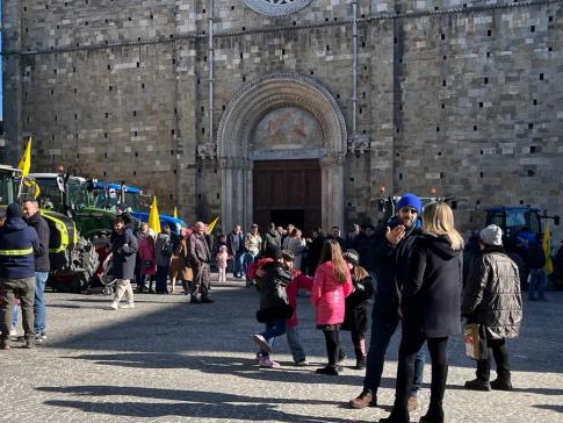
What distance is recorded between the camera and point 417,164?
20.6 metres

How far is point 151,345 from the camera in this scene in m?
7.69

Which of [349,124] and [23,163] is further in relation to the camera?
[349,124]

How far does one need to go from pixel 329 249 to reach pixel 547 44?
1589cm

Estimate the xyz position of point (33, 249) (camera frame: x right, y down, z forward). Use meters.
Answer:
(-2.79, 0.42, 7.57)

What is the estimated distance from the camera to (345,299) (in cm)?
664

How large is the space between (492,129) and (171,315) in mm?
13041

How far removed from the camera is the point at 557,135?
64.6 ft

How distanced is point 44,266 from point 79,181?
7.11 m

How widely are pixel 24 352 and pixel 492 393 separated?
473cm

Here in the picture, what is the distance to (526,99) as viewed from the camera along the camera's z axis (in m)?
20.0

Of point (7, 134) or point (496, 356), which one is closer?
point (496, 356)

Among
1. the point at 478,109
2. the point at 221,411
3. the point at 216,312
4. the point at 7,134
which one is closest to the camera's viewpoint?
the point at 221,411

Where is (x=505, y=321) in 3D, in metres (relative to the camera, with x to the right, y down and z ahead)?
(1.90, 0.94, 5.90)

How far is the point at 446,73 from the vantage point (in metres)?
20.5

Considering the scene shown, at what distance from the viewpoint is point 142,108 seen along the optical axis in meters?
22.8

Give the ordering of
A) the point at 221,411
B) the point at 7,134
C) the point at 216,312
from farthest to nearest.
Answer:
the point at 7,134 → the point at 216,312 → the point at 221,411

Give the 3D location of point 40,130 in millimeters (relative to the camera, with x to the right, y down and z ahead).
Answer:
(-8477, -2824, 23840)

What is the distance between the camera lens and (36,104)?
939 inches

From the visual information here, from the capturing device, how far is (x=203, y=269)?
12067mm

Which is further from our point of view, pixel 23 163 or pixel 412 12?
pixel 412 12

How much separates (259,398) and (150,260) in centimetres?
897

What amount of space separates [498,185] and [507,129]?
1602 millimetres
